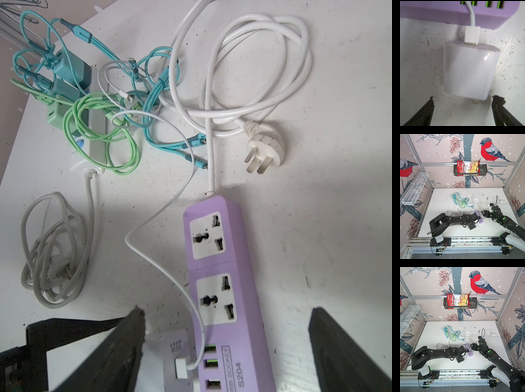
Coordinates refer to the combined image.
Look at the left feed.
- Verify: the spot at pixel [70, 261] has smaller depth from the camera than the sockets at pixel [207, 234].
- No
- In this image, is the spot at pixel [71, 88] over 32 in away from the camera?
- No
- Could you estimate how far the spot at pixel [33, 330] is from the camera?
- The spot at pixel [33, 330] sits about 18.7 cm away.
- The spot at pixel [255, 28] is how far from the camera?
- 24.5 cm from the camera.
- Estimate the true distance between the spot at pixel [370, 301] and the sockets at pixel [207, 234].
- It's about 13.4 cm.
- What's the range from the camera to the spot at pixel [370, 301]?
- Looks like 14.1 cm.
